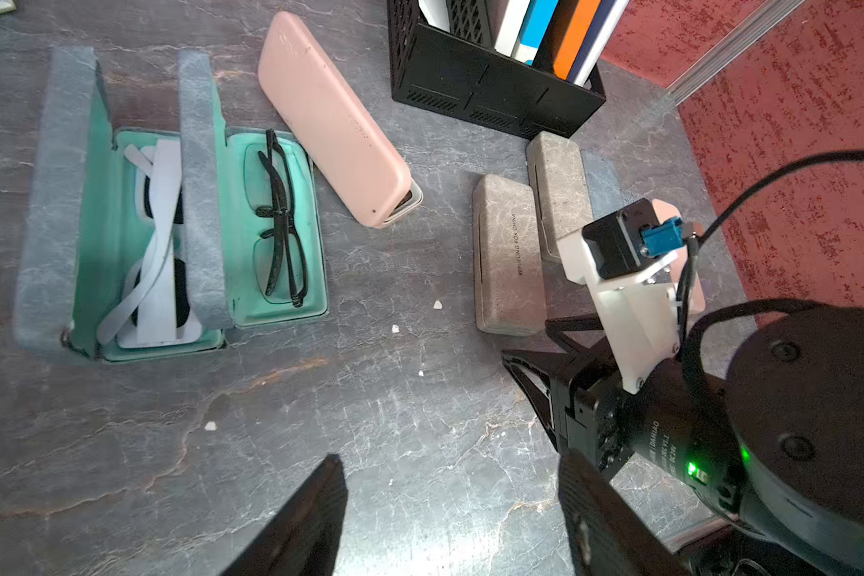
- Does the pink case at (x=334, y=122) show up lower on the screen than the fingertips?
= no
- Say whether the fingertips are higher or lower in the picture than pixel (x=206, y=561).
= higher
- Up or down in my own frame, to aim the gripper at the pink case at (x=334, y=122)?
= up
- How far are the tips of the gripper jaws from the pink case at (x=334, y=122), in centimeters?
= 25.9
